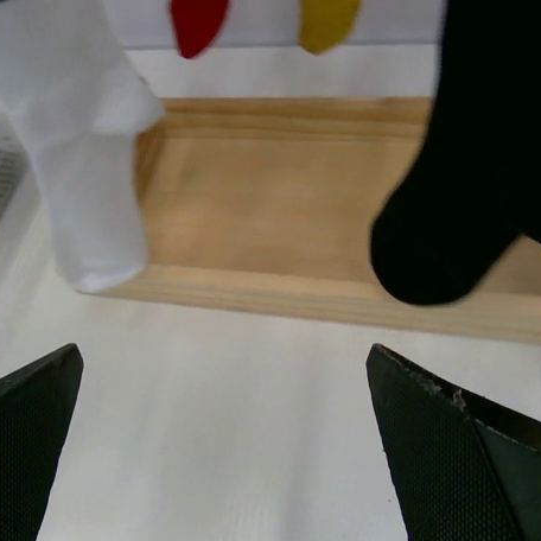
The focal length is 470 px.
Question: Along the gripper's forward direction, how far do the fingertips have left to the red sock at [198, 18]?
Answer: Roughly 15.6 in ahead of the tips.

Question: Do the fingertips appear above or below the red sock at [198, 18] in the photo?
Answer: In the photo, the fingertips are below the red sock at [198, 18].

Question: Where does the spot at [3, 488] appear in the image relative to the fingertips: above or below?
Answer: The spot at [3, 488] appears below the fingertips in the image.

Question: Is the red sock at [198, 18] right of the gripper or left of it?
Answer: Left!

